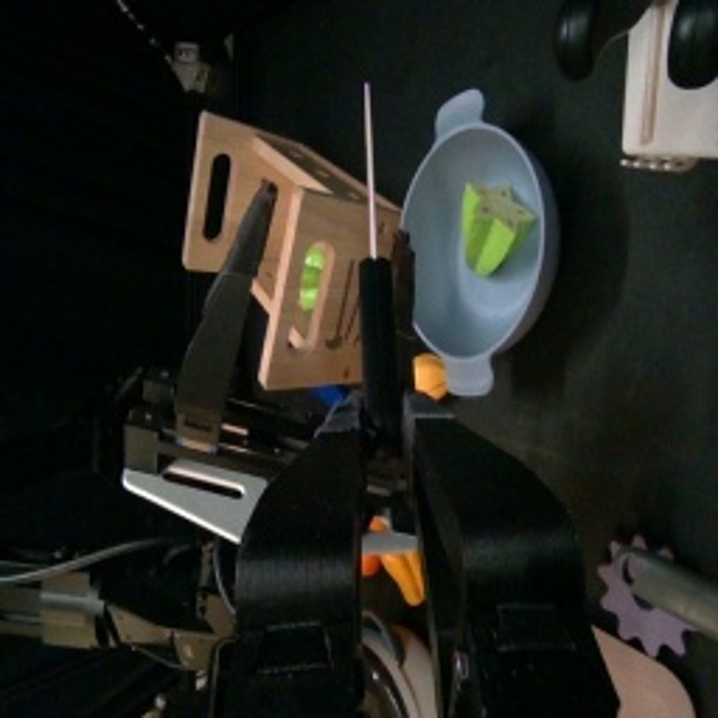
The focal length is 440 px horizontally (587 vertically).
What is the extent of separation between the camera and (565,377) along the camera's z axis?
0.30 meters

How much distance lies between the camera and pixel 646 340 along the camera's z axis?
26.4 centimetres

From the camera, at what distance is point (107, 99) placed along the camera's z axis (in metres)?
0.71

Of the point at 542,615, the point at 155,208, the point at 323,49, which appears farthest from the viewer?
the point at 155,208

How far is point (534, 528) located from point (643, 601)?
0.817 ft

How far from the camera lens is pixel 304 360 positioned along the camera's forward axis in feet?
1.23

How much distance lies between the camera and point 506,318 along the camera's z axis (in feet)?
1.04

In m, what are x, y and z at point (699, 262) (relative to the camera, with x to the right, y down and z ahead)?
(0.189, -0.040, 0.243)

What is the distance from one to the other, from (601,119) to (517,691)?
293 mm

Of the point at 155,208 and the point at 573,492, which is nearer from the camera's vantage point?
the point at 573,492

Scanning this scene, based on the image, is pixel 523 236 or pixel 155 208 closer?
pixel 523 236

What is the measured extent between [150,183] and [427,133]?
0.58 m

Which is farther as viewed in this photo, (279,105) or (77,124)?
(77,124)

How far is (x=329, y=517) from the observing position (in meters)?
0.08

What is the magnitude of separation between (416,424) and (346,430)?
1.8 cm

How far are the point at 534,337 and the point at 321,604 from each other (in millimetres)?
282

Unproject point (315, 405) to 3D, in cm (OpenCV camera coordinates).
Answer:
(-5.4, 4.2, 52.7)

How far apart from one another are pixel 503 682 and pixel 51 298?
0.81m

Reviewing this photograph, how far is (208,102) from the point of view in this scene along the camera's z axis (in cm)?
72.8

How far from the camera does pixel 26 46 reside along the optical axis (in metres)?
0.64

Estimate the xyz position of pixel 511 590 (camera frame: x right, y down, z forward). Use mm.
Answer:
(25, 28, 72)

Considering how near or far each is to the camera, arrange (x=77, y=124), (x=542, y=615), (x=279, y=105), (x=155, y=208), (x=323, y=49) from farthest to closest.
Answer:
(x=155, y=208), (x=77, y=124), (x=279, y=105), (x=323, y=49), (x=542, y=615)

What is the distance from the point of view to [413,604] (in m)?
0.37
